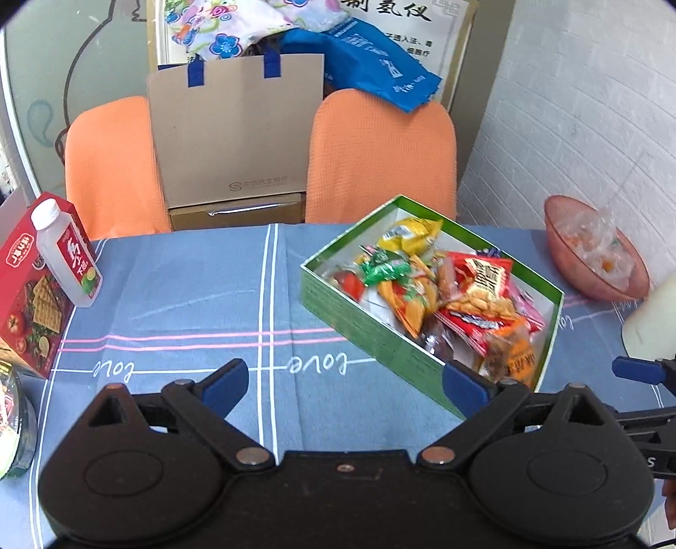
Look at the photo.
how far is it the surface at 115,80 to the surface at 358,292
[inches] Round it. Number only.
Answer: 39
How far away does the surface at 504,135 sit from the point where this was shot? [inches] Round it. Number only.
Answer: 32
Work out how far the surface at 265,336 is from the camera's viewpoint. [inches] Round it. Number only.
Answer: 13
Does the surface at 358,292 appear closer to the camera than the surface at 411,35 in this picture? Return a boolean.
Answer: True
